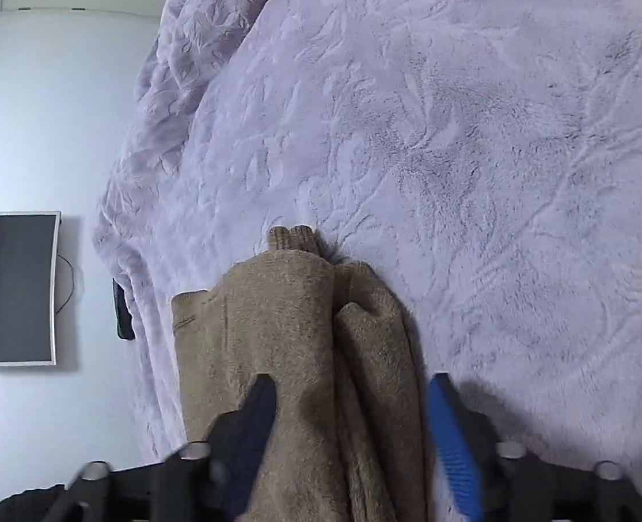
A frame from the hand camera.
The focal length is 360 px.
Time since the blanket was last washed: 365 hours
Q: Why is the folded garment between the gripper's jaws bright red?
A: The garment isn't bright red; it is brown.
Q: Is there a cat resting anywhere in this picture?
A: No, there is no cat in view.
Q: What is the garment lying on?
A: A soft, pale lavender blanket
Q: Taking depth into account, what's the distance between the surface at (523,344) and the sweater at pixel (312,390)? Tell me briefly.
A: Around 3.4 inches, point to point.
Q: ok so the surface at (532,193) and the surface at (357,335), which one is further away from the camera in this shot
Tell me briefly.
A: The surface at (357,335) is more distant.
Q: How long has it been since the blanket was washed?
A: It has been 365 hours since the blanket was last washed.
